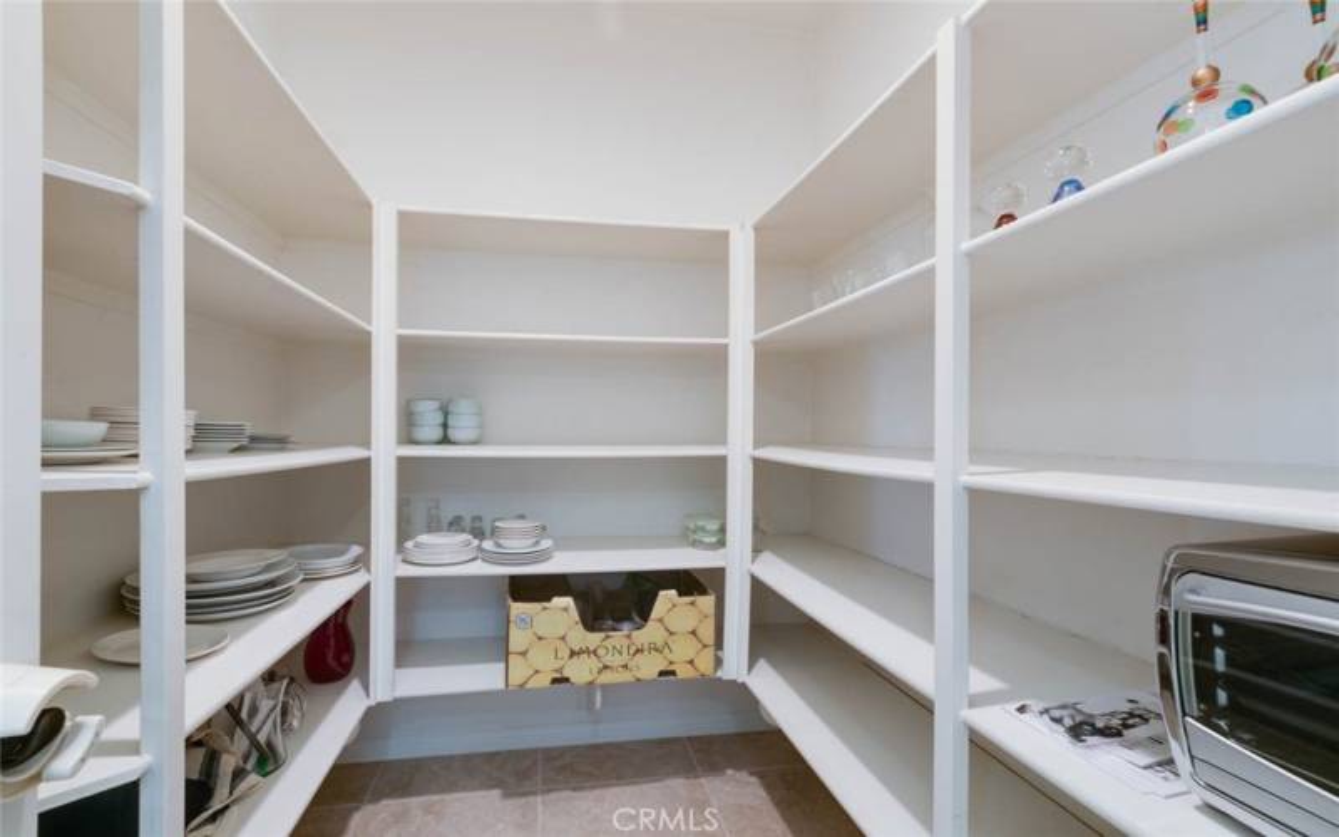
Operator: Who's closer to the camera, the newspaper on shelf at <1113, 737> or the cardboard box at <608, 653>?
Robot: newspaper on shelf
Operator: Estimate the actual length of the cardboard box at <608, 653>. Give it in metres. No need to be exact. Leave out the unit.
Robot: 0.5
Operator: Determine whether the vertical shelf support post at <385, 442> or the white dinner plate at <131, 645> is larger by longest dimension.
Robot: vertical shelf support post
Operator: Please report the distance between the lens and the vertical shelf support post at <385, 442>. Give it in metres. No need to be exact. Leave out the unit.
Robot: 1.6
